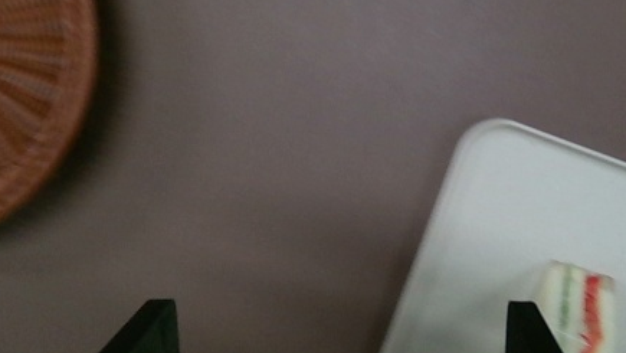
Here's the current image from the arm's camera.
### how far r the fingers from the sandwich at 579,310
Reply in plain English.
The sandwich at 579,310 is located 29.9 cm from the end effector's fingertips.

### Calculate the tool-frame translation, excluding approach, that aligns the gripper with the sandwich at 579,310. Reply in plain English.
The sideways and vertical offset from the gripper's axis to the sandwich at 579,310 is 15.4 cm to the right and 12.0 cm down.

